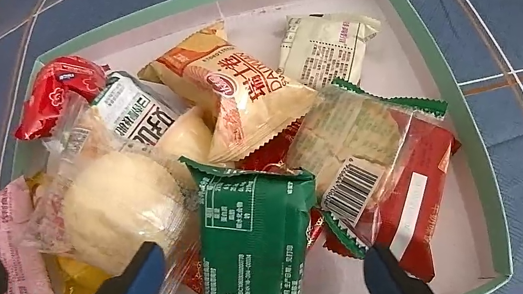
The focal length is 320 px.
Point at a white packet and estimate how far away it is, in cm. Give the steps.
Position in the image: (329, 46)
Endpoints: (282, 38), (364, 58)
Size in pixels = √((364 − 282)² + (58 − 38)²) = 84 px
Actual size ≈ 5.2 cm
Distance = focal length × actual size ÷ size in pixels = 320 × 5.2 ÷ 84 = 19.8 cm
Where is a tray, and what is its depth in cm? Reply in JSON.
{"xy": [423, 38], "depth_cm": 17.5}
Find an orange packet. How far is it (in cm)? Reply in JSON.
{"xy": [245, 93], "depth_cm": 15.2}
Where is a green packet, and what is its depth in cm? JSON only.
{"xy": [255, 245], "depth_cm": 12.0}
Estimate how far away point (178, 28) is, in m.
0.235
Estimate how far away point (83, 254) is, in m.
0.122
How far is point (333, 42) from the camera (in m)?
0.185
